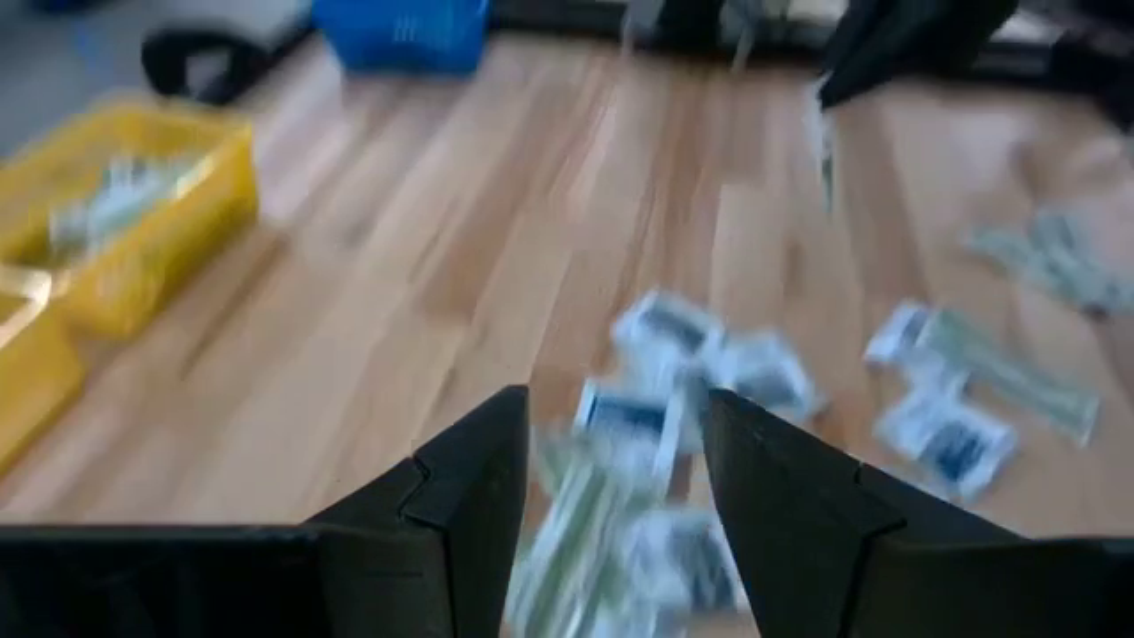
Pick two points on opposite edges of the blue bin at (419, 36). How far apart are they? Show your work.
True size ≈ 14.1 cm
Opposite edges: (325, 37), (484, 37)
Apparent size = 484 - 325 = 159 px
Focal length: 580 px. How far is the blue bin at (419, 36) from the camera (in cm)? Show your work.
Depth = focal length × true size / apparent size = 580 × 14.1 / 159 = 51.4 cm
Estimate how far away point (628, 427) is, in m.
0.281
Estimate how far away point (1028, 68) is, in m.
0.509
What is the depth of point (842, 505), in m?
0.064
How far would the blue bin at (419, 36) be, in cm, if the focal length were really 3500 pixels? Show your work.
Depth = focal length × true size / apparent size = 3500 × 14.1 / 159 = 310.4 cm
